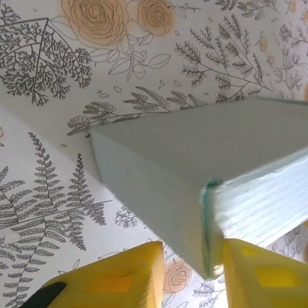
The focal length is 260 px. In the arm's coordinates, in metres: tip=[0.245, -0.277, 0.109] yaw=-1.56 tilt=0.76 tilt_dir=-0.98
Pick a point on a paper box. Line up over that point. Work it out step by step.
Paper box: pixel (206, 166)
Going straight down, the gripper lands at: (190, 250)
Gap right in the image ≈ 0.009 m
Gap up in the image ≈ 0.031 m
Image right, in the arm's axes = (cos(yaw), sin(yaw)) = (cos(-1.56), sin(-1.56)) = (0.011, -1.000)
Image up, in the arm's axes = (-sin(yaw), cos(yaw)) = (1.000, 0.011)
Move = gap right × image right + gap up × image up = 0.009 × (0.011, -1.000) + 0.031 × (1.000, 0.011) = (0.031, -0.009) m
Target = tip + move = (0.245, -0.277) + (0.031, -0.009) = (0.276, -0.286) m
Length of the move = √(0.031² + (-0.009)²) = 0.032 m
Lined up already (within 0.02 m)? 0.032 ≥ 0.02, so no
